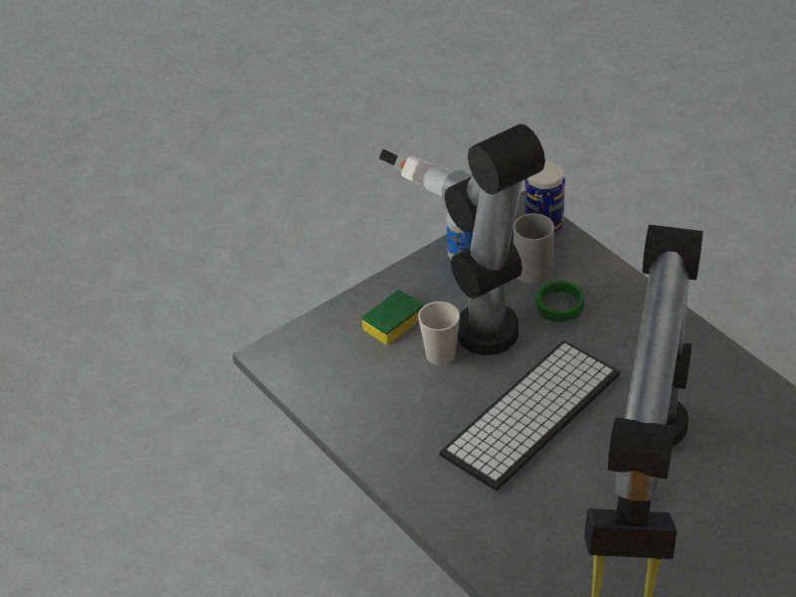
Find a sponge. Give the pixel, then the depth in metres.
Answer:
(392,316), 3.129 metres

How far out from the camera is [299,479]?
3.85 metres

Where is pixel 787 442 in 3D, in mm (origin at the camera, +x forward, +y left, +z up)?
(2900, -686, -253)

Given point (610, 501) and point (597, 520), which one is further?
point (610, 501)

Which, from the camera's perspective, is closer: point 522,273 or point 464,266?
point 464,266

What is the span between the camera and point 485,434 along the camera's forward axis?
9.599ft

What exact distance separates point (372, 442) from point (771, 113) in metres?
2.27

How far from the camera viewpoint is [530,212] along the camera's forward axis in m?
3.30

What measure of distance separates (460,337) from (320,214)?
4.923 ft

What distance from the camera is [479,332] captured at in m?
3.09

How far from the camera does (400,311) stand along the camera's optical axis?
313.8cm

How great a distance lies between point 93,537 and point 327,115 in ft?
5.32

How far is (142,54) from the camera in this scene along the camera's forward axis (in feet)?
16.83

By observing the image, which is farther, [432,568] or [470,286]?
[432,568]

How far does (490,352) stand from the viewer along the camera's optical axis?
10.107 feet

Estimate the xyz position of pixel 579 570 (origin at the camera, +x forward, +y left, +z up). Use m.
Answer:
(2.721, -0.300, -0.449)

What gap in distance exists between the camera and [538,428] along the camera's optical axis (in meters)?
2.93

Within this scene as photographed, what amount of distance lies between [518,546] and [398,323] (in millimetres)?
548
